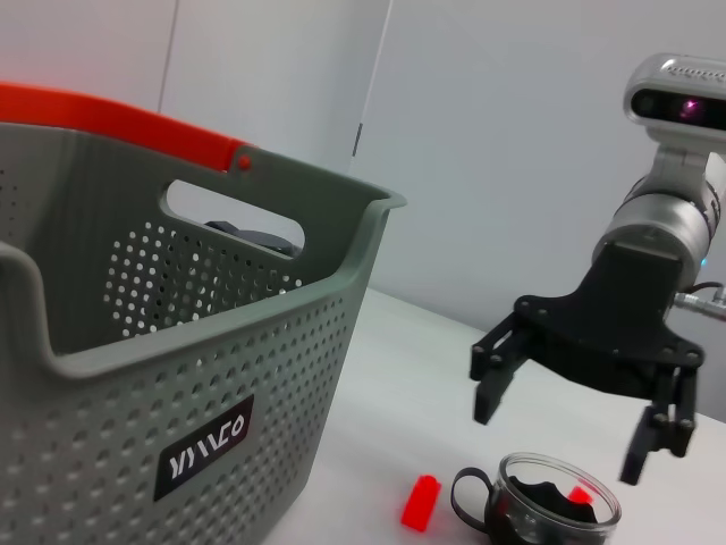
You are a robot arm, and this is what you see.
camera range to pixel (520, 122) (mm)	831
pixel (131, 455) distance from viewpoint (mm)	227
pixel (363, 50) camera range (mm)	850
pixel (247, 26) range from camera (mm)	631
pixel (152, 115) camera depth (mm)	477
pixel (166, 506) distance from lens (mm)	259
distance camera to pixel (269, 430) (mm)	322
pixel (269, 430)–pixel (247, 26) distance (mm)	434
